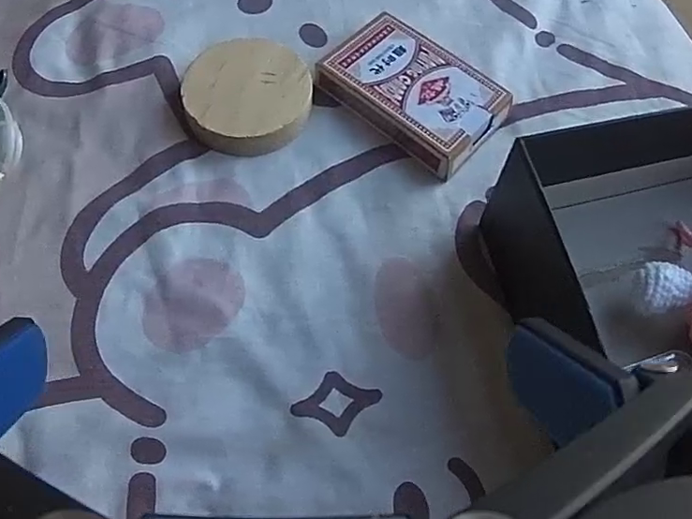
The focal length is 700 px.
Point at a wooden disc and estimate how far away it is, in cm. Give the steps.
Position in the image: (243, 93)
Edge pixels: (182, 97), (311, 97)
Span in pixels = 311 − 182 = 129 px
Real span ≈ 6.4 cm
Depth = focal length × real span ÷ span in pixels = 700 × 6.4 ÷ 129 = 34.7 cm
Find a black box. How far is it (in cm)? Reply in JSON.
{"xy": [582, 203], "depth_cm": 31.7}
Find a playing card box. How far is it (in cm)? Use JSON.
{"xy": [405, 84], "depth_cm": 34.6}
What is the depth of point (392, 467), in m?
0.26
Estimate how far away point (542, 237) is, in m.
0.25
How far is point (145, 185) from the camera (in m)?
0.34
